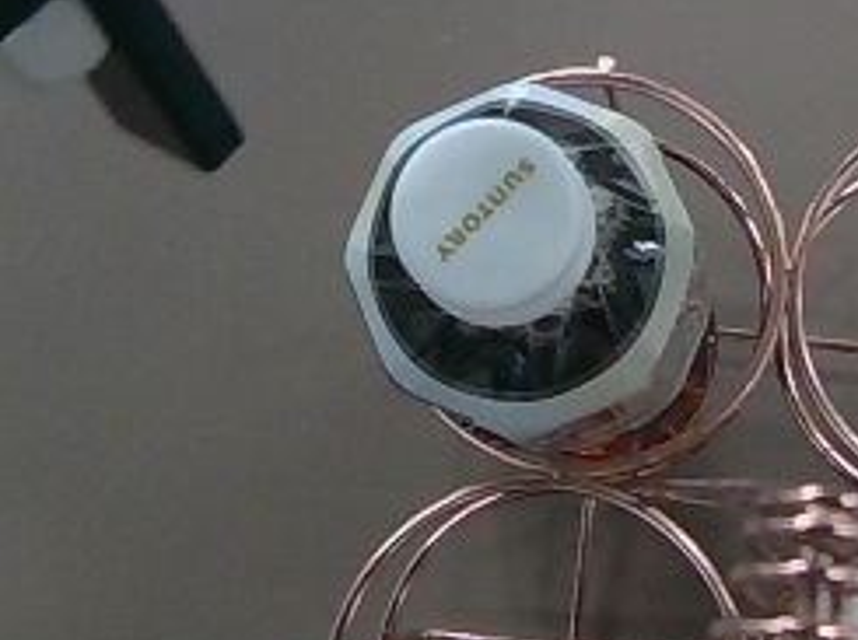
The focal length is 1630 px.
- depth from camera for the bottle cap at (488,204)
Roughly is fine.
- 28 cm.
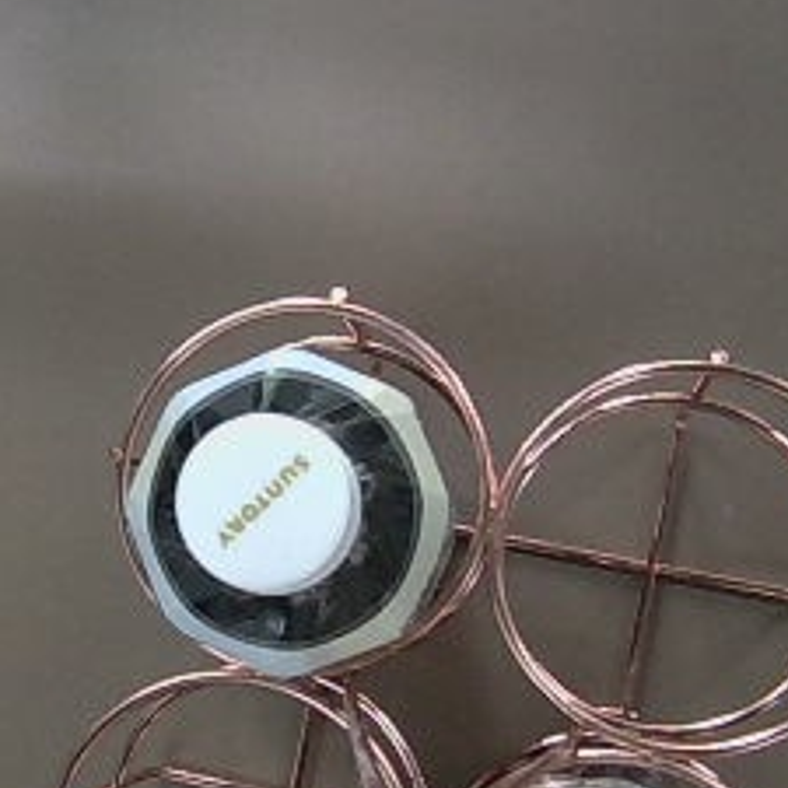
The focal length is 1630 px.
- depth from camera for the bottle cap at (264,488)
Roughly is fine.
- 27 cm.
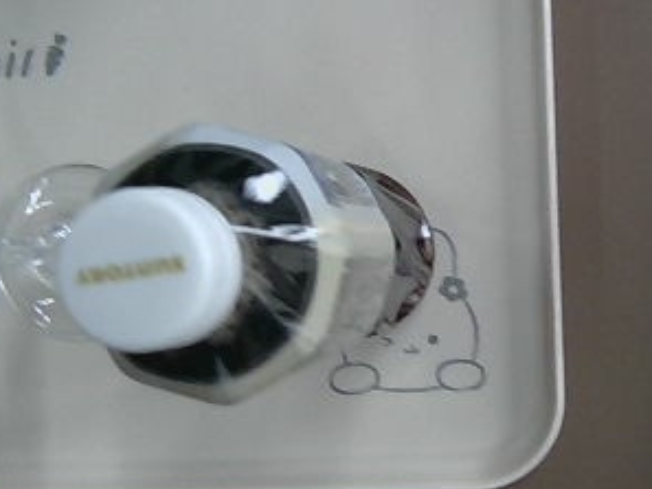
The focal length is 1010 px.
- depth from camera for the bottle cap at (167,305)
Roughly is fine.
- 20 cm.
